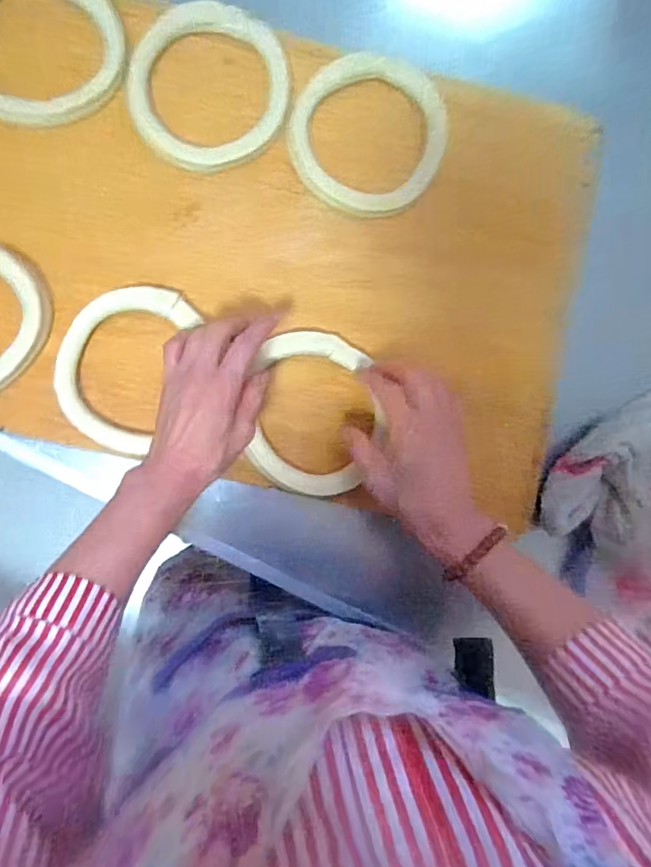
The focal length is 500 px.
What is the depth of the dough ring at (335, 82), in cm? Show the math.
Edge pixels: (366, 52), (366, 216)
True size ≈ 15.1 cm
Size in the image = 216 − 52 = 164 px
Distance = focal length × true size ÷ size in the image = 500 × 15.1 ÷ 164 = 46.0 cm
